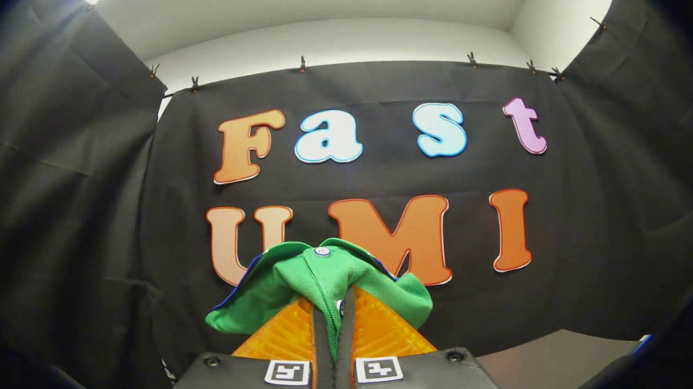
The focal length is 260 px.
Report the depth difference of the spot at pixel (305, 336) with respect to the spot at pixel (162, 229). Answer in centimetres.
-73.7 centimeters
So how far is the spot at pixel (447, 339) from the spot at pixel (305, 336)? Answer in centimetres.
80.0 centimeters
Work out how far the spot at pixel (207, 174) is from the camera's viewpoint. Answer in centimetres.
92.7 centimeters
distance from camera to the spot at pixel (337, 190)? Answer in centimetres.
84.7 centimeters
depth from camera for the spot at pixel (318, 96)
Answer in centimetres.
101.6 centimeters
